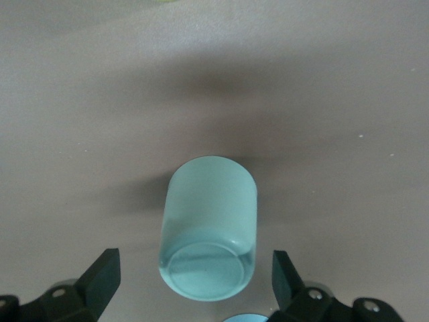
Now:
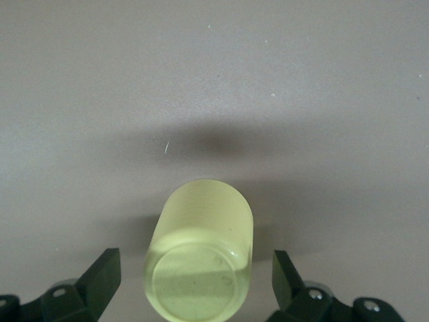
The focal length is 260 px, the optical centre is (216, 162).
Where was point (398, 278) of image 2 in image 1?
out of view
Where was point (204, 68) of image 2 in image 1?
out of view
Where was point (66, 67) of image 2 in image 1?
out of view
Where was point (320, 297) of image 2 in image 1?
on the gripper
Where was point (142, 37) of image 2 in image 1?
out of view
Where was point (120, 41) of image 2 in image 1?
out of view
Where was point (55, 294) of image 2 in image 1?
on the gripper
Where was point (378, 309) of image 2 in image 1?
on the gripper
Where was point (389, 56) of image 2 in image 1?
out of view
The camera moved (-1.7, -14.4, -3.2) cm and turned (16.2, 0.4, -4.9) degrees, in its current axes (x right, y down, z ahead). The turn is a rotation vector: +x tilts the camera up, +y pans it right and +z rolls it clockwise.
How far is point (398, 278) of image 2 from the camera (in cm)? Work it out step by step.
Match in image 1: out of view, so can't triangulate
Depth: about 21.6 cm
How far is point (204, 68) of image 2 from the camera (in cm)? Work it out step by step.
Match in image 1: out of view, so can't triangulate
Depth: about 19.9 cm
